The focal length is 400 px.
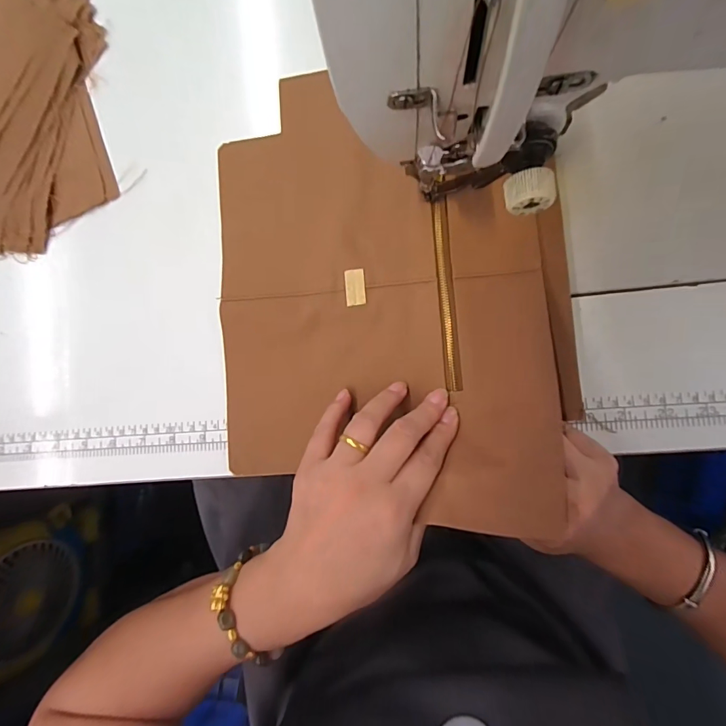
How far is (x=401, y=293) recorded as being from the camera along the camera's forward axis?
29.9 cm

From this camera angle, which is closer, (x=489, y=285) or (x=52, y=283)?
(x=489, y=285)

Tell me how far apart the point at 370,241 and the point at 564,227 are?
5.51 inches

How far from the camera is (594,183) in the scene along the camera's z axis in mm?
288

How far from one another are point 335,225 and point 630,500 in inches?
11.65

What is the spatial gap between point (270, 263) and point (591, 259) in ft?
0.770

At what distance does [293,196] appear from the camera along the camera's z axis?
32.1 cm

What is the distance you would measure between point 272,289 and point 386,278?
8.7cm

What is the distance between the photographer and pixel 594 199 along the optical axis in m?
0.286

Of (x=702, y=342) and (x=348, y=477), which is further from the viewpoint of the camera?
(x=702, y=342)

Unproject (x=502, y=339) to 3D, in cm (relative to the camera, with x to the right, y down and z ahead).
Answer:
(9.6, -1.7, 27.8)

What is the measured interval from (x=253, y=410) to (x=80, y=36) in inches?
14.02

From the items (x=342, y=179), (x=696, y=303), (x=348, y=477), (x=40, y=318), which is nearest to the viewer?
(x=348, y=477)

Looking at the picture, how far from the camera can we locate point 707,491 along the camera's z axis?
2.154ft

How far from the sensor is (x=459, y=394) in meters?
0.285

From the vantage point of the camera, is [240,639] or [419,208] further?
[419,208]

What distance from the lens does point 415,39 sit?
12.7 cm

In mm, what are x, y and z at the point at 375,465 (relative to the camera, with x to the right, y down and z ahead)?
(7, 61, 238)

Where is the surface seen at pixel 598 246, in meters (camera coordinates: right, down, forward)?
(0.166, -0.083, 0.284)

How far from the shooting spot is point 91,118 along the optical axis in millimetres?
345

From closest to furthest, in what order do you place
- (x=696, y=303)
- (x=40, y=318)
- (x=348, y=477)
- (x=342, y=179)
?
(x=348, y=477) < (x=696, y=303) < (x=342, y=179) < (x=40, y=318)

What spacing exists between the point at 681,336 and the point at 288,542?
292mm

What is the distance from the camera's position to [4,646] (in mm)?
622
